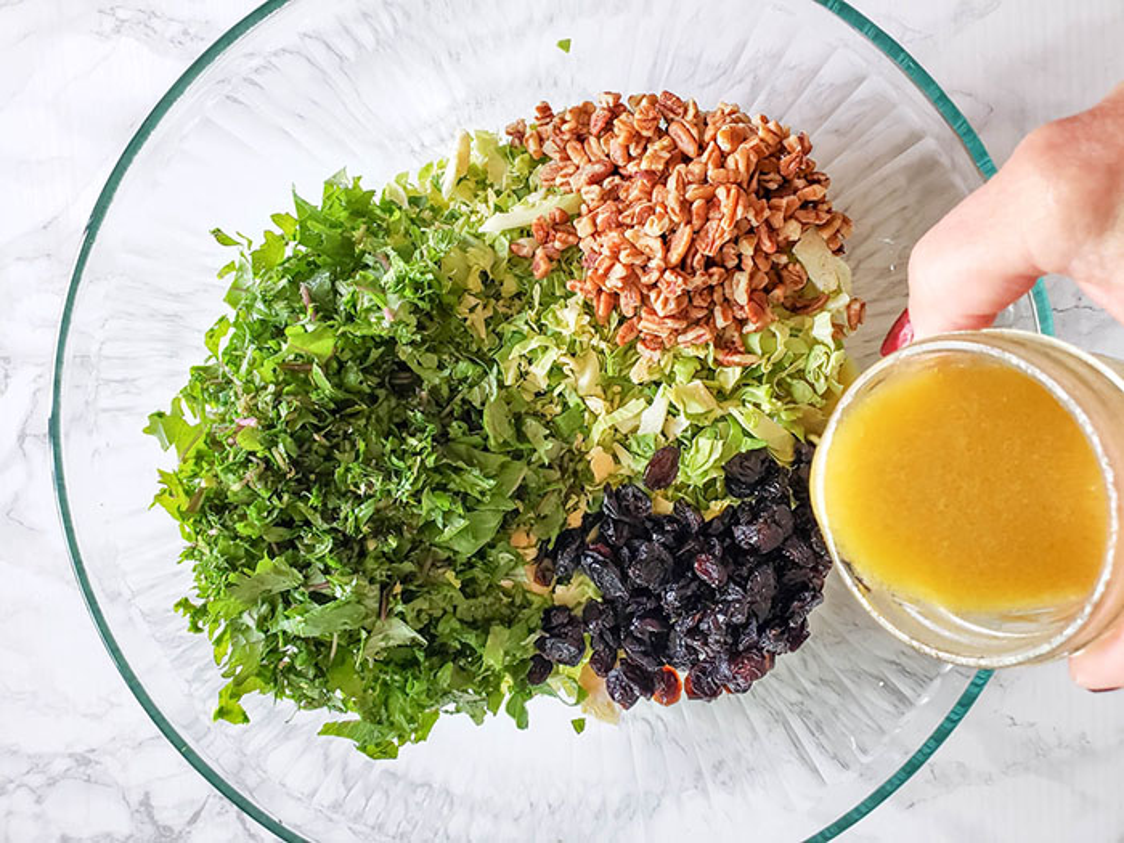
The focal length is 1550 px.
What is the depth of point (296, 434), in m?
0.392
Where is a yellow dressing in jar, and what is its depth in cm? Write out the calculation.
Position in the image: (965, 488)
Opposite edges: (834, 437), (1107, 543)
Span in the image = sqrt((1107 - 834)^2 + (543 - 437)^2) = 293 px
Actual span ≈ 6.5 cm
Depth = focal length * actual span / span in the image = 1550 * 6.5 / 293 = 34.4 cm
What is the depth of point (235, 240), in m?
0.450
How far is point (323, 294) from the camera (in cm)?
40.3
